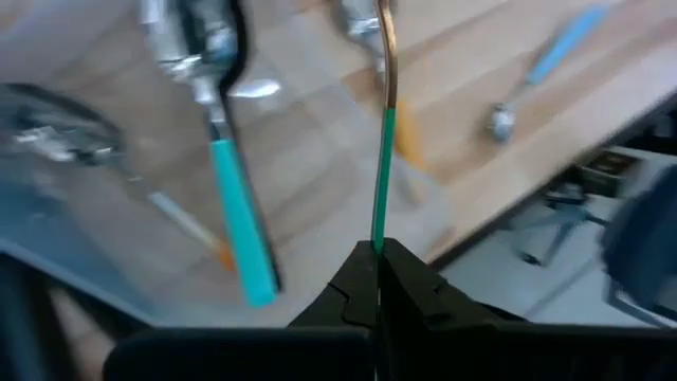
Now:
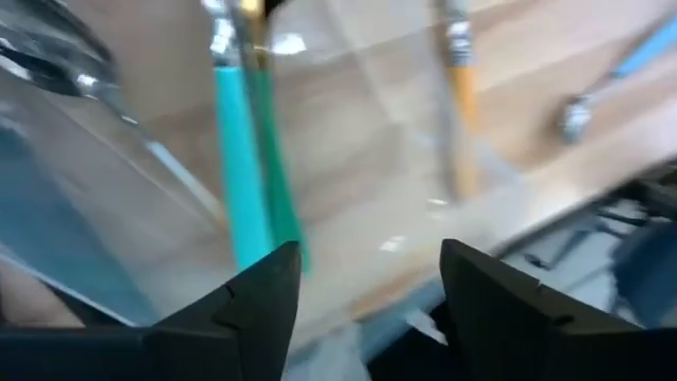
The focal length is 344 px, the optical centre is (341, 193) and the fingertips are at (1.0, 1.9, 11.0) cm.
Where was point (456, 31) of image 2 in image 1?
[383, 69]
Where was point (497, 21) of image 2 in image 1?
[426, 51]
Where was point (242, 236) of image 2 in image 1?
[246, 266]
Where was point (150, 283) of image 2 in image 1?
[165, 307]
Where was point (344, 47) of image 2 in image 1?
[291, 95]
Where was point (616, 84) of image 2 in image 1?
[531, 89]
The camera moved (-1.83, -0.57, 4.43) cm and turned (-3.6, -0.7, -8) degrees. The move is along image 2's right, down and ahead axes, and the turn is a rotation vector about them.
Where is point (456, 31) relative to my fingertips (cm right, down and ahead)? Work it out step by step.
Match in image 1: (383, 69)
Lens distortion: small
With the camera's turn undone = (383, 69) rotated by (3.6, 0.7, 8) degrees = (407, 51)
Disparity in x = 407 - 456 = -49 px
Pixels from centre = 407 - 341 = 66 px
Depth = (focal length * move right - pixels from centre * move ahead) / disparity = (344 * (-1.83) - 66 * 4.43) / (-49) = (-629.52 - 292.38) / (-49) = -921.9 / (-49) = 18.8 cm
Right of the camera = (x - centre x) * depth / focal length = (456 - 341) * 18.8 / 344 = 6.3 cm
Down from the camera = (y - centre y) * depth / focal length = (31 - 193) * 18.8 / 344 = -8.9 cm
From the fingertips = (right, down, depth) - fingertips = (6.3, -8.9, 18.8) - (1.0, 1.9, 11.0) = (5.3, -10.8, 7.8) cm
Between the fingers? no
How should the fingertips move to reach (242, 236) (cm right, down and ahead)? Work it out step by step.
Match in image 1: (246, 266)
Lens distortion: small
With the camera's turn undone = (246, 266) rotated by (3.6, 0.7, 8) degrees = (244, 230)
Disparity in y = 230 - 236 = -6 px, too small to triangulate
Depth by eye ~ 16.9 cm
Right of the camera = (x - centre x) * depth / focal length = (242 - 341) * 16.9 / 344 = -4.9 cm
Down from the camera = (y - centre y) * depth / focal length = (236 - 193) * 16.9 / 344 = 2.1 cm
From the fingertips = (right, down, depth) - fingertips = (-4.9, 2.1, 16.9) - (1.0, 1.9, 11.0) = (-5.9, 0.2, 5.9) cm
Between the fingers? no
